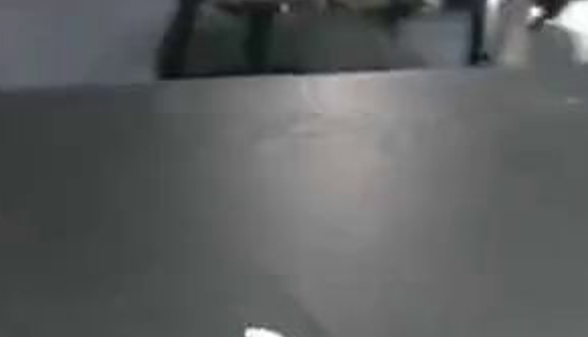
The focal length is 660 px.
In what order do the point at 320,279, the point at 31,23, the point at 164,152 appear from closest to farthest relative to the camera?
the point at 320,279
the point at 164,152
the point at 31,23

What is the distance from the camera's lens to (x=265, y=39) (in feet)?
4.67

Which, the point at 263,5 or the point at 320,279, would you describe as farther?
the point at 263,5

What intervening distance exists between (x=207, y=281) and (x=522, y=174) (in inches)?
6.91

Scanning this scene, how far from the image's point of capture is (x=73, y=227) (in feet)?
1.00

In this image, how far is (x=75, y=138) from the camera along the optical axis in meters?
0.40

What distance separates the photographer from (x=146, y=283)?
0.877 ft

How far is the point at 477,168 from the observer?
354 millimetres

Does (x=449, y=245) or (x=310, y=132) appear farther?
(x=310, y=132)

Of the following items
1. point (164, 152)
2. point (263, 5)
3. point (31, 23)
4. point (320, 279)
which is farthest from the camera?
point (31, 23)

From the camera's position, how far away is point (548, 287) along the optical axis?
26.6cm

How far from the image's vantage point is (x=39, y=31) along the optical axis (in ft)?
11.75

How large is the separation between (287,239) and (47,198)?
13.0cm

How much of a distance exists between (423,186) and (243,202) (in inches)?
3.56

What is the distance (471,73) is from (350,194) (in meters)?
0.19

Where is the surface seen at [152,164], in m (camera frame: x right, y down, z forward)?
(-0.080, -0.002, 0.363)

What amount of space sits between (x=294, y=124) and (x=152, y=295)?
0.577 ft

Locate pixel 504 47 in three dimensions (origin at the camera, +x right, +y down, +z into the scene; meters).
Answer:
(0.488, -0.282, 1.613)

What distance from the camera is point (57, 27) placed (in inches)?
142.59

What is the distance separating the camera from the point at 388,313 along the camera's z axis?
251 mm

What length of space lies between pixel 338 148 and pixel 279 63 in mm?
1136

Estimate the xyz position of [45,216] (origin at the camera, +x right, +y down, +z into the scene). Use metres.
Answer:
(-0.122, 0.024, 0.313)

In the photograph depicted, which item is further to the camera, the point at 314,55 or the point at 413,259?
the point at 314,55
